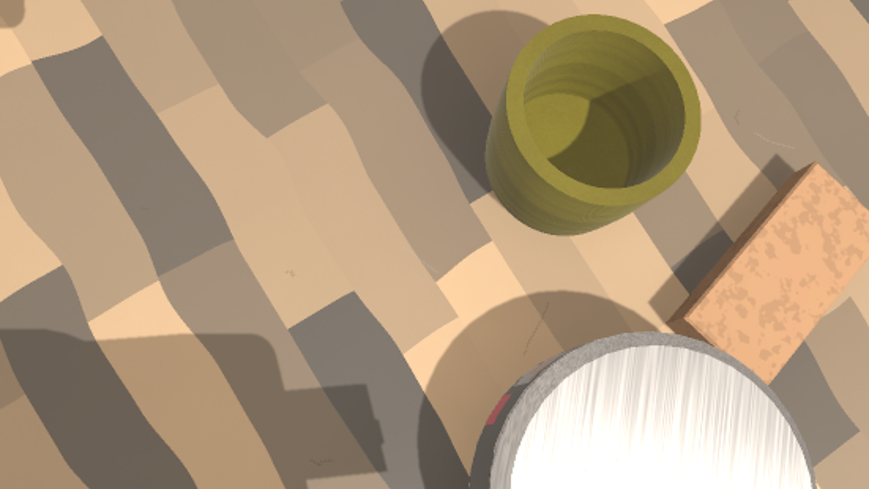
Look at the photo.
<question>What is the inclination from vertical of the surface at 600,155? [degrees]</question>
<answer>about 90 degrees</answer>
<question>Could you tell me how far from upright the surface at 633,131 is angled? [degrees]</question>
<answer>about 6 degrees</answer>
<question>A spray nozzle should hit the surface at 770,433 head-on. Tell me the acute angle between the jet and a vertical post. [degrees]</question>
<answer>about 0 degrees</answer>
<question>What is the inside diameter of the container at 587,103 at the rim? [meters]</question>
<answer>about 0.043 m</answer>
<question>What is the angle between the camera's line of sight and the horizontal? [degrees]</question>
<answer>about 74 degrees</answer>
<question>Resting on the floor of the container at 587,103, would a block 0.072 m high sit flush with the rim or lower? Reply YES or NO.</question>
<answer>NO</answer>
